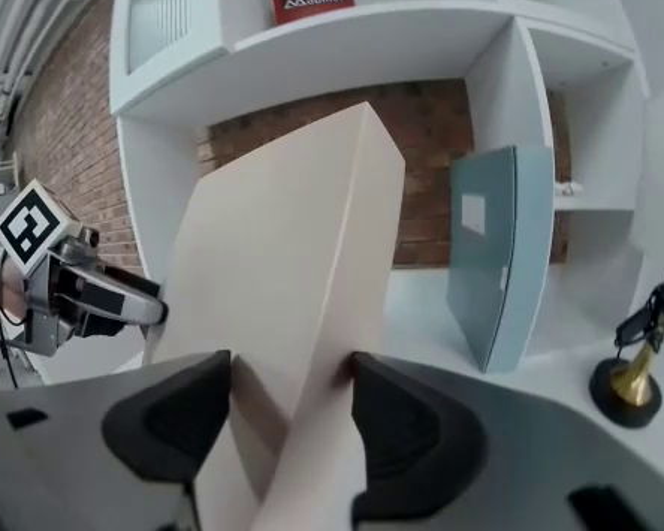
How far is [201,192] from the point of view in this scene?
0.164 meters

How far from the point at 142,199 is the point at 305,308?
1.632 ft

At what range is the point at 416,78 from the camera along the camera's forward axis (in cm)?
39.3

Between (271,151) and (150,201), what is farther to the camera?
(150,201)

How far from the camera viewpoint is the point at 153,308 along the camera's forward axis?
0.158 metres

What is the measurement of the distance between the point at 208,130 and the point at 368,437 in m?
0.788

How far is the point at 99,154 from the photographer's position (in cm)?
65.3

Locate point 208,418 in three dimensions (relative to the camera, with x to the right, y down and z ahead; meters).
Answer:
(-0.044, 0.059, 0.069)

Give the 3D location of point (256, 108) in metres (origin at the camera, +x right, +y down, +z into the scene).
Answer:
(-0.175, -0.386, 0.456)

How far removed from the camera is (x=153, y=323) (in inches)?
6.27

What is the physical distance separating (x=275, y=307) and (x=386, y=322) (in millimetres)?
431

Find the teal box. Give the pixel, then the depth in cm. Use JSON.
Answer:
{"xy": [500, 253], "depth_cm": 28.2}

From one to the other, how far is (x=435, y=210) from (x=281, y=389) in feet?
1.905

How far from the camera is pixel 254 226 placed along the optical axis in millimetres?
112

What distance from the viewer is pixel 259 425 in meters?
0.084

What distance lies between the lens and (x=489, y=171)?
28.0cm

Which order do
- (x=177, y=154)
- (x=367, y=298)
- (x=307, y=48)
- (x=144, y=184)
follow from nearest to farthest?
1. (x=367, y=298)
2. (x=307, y=48)
3. (x=144, y=184)
4. (x=177, y=154)

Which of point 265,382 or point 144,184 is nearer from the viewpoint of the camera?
point 265,382

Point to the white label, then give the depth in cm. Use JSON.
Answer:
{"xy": [474, 214], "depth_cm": 35.5}

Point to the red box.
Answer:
(310, 0)
